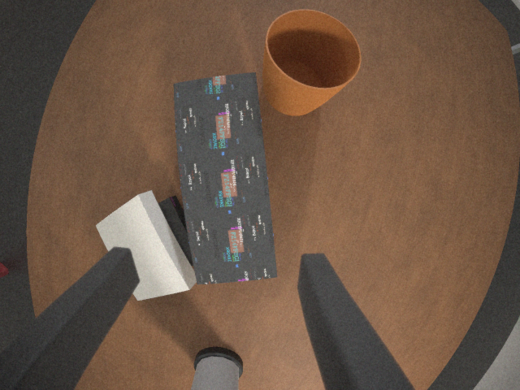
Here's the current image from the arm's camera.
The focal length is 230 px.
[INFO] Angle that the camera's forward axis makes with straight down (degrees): 6
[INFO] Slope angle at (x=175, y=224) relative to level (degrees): 0
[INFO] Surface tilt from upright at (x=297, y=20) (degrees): 0
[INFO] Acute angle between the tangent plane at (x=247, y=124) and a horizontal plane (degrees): 0
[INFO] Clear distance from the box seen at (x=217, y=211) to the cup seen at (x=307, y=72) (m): 0.012
